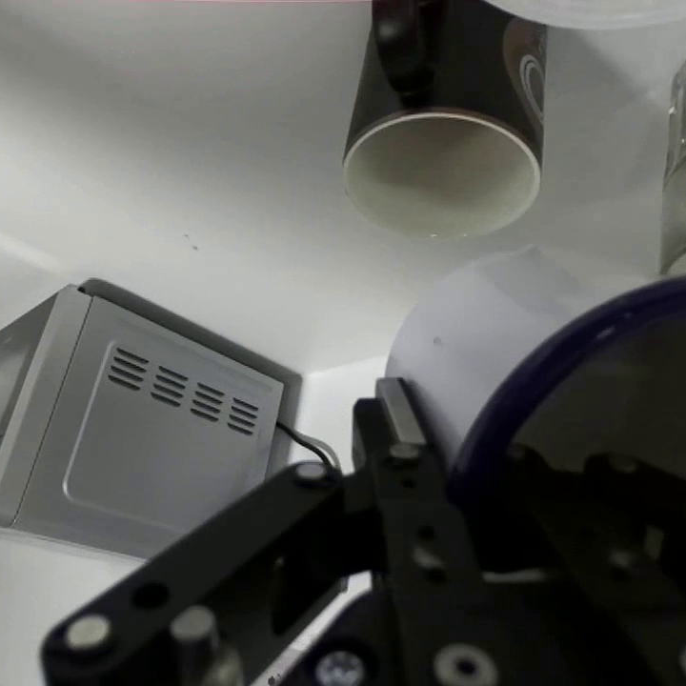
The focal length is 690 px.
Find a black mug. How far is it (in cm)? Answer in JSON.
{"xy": [442, 155], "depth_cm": 30.0}
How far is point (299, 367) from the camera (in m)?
0.734
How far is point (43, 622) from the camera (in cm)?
97.3
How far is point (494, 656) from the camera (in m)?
0.073
